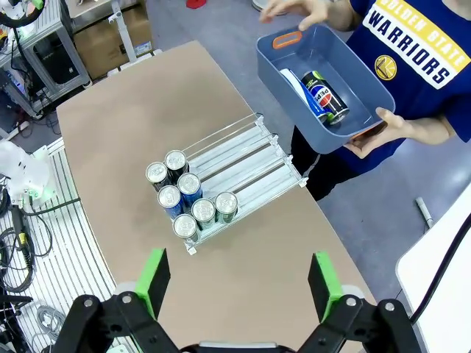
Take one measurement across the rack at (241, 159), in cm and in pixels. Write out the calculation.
Physical size: about 26.0 cm
Edge pixels: (201, 140), (247, 215)
Apparent size = sqrt((247 - 201)^2 + (215 - 140)^2) = 88 px
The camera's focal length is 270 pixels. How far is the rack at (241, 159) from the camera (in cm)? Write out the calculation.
Depth = focal length * physical size / apparent size = 270 * 26.0 / 88 = 79.8 cm
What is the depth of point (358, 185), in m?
1.746
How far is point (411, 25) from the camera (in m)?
0.401
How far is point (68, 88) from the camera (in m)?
1.665
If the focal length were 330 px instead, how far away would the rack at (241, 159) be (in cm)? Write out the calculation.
Depth = focal length * physical size / apparent size = 330 * 26.0 / 88 = 97.5 cm
